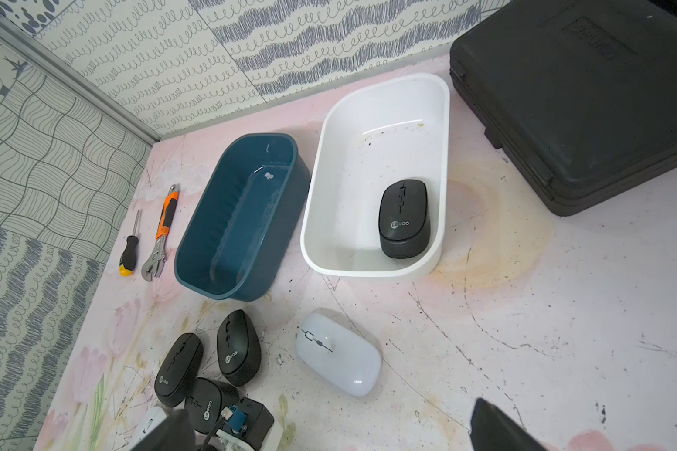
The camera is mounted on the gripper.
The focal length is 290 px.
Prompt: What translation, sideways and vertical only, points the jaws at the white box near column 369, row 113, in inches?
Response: 2.0 inches right / 2.8 inches up

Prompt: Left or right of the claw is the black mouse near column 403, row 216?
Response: Right

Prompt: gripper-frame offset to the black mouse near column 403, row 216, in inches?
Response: 3.2 inches right / 1.0 inches down / 10.3 inches forward

